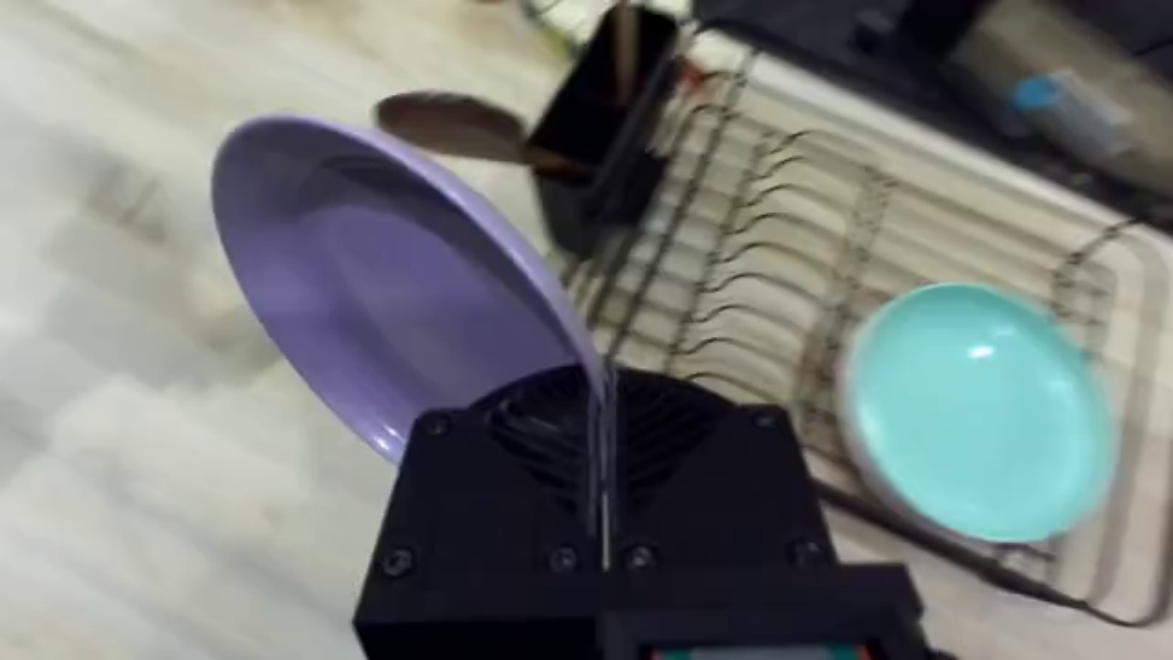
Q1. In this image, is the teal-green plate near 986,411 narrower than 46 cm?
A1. yes

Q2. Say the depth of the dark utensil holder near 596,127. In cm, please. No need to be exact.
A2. It's roughly 48 cm from the lens.

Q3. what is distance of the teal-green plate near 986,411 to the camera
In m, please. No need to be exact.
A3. Maybe 0.47 m.

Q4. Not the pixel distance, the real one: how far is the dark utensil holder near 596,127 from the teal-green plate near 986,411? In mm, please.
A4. It comes to 338 mm.

